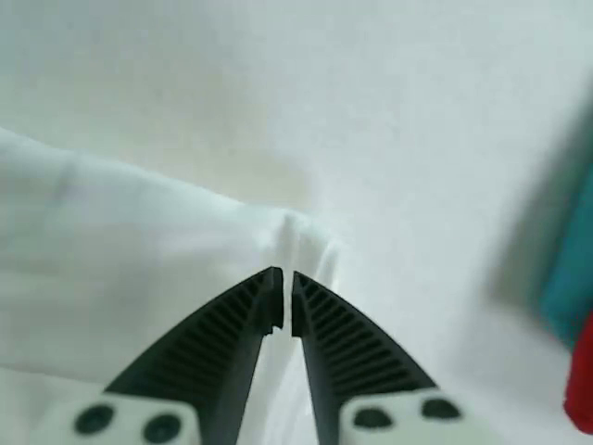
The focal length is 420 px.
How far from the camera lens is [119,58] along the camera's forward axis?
162 millimetres

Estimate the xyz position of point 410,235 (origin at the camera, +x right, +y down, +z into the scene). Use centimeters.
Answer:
(4.6, 0.5, 18.1)

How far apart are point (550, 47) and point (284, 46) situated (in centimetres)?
10.5

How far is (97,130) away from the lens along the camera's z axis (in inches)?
6.60

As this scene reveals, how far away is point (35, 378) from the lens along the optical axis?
19.4 cm

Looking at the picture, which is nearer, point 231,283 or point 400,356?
point 400,356

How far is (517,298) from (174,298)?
153 mm

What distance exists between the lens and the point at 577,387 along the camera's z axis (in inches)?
5.81

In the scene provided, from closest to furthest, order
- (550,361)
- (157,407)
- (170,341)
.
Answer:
(157,407) → (170,341) → (550,361)

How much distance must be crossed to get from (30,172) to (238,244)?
89 millimetres

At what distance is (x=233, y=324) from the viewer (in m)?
0.10

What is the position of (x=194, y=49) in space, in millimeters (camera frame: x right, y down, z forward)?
(-43, -67, 162)

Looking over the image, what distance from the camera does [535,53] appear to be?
0.17 m

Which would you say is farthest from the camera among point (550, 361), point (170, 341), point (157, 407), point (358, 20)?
point (550, 361)

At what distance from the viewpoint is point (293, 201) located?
0.577 ft

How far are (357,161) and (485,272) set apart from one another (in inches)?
2.98

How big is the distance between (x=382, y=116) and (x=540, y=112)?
6.4 centimetres

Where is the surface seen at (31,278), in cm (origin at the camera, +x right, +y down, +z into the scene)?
(-11.8, 2.4, 18.1)

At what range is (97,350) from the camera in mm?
190

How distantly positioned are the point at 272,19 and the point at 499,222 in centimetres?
12.5

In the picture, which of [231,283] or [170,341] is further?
[231,283]

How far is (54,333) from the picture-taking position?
0.616 feet

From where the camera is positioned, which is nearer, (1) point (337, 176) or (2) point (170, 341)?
(2) point (170, 341)
